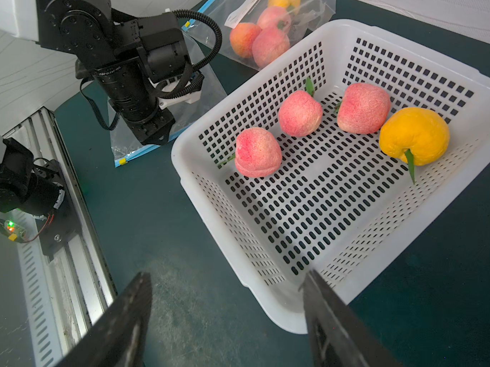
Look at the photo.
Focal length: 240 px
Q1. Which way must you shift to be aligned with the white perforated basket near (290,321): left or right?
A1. right

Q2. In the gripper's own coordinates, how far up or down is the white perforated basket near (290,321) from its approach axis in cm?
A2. down by 13.8

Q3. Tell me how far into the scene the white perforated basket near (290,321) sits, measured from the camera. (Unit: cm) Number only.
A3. 21.6

